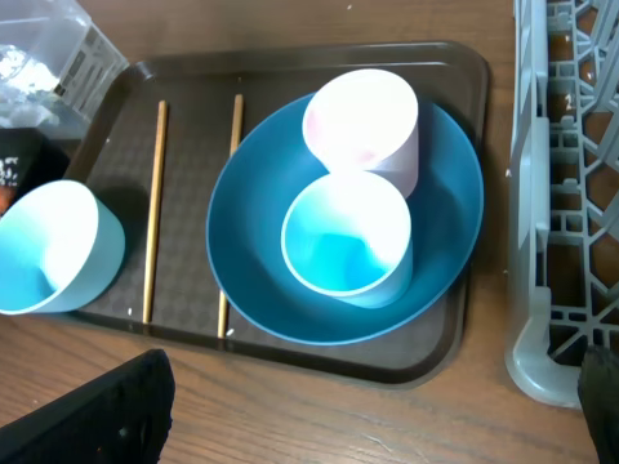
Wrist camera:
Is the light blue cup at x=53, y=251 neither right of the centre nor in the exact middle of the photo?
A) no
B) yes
B)
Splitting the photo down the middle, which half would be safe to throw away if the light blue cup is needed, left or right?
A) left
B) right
B)
